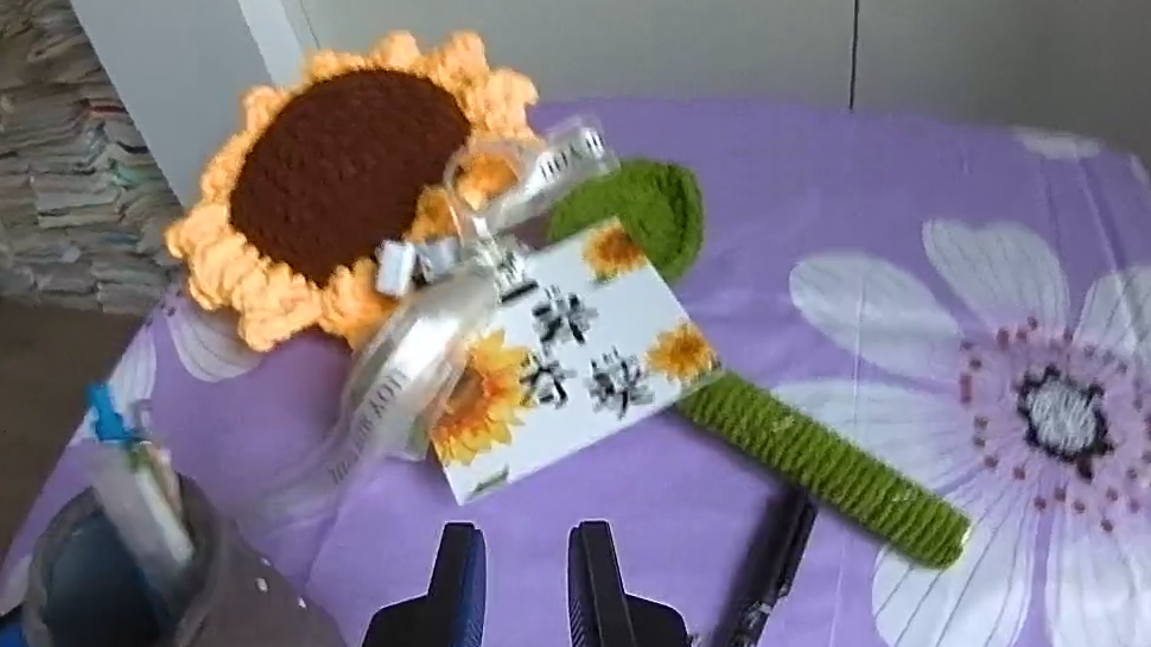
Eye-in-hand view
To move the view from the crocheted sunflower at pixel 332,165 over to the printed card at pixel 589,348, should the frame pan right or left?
right
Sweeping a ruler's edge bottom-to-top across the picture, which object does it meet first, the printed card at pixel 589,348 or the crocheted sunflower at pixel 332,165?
the printed card
